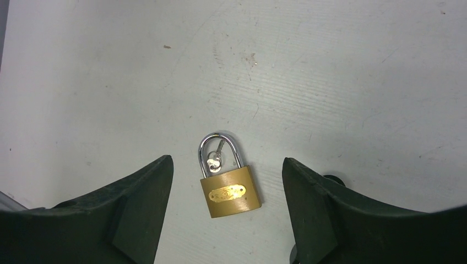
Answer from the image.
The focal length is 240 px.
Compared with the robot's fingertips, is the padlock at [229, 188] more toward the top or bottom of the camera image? bottom
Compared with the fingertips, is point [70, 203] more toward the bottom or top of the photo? bottom
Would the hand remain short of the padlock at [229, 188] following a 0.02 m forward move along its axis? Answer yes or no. yes
